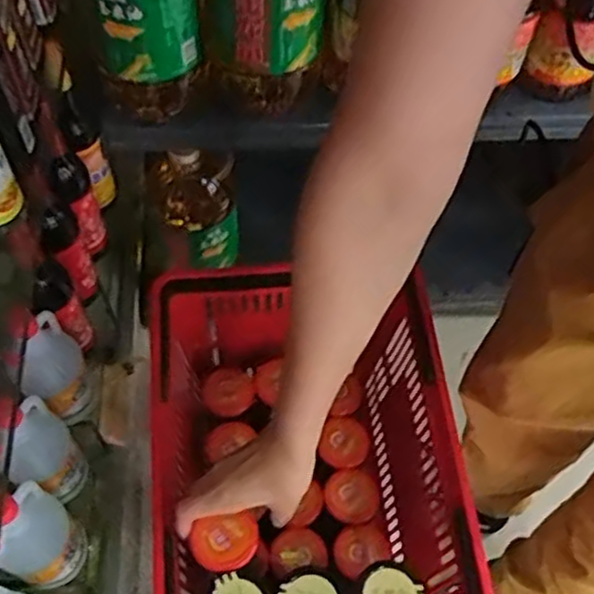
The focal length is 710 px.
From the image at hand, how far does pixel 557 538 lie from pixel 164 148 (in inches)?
30.69

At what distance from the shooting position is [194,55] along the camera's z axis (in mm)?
958

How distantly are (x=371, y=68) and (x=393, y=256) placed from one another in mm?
132

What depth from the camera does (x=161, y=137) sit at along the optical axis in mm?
1041

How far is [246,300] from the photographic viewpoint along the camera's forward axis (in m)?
0.884

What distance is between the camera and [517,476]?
40.72 inches

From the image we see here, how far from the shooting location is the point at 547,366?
2.137ft

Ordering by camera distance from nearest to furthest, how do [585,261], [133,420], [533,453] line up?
[585,261]
[533,453]
[133,420]

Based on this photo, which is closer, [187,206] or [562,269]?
[562,269]

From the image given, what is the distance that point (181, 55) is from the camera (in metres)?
0.947

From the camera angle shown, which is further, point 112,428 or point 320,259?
point 112,428

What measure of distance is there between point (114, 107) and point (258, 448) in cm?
64.1

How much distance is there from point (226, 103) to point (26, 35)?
312mm

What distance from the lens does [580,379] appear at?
0.641 metres

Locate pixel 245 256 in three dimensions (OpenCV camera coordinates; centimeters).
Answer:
(-9.4, -7.3, 128.1)

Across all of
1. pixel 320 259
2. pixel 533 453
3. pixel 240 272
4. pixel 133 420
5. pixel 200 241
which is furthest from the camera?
pixel 200 241

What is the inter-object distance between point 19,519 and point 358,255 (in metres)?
0.480

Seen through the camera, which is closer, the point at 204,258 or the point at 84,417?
the point at 84,417

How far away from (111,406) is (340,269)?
693mm

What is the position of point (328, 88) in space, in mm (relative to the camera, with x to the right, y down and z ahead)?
(44, -297, 1033)

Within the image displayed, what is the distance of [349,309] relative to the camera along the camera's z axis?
0.482 m

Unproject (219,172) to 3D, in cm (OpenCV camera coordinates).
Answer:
(-12.6, -20.1, 115.5)

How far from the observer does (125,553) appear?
3.671ft
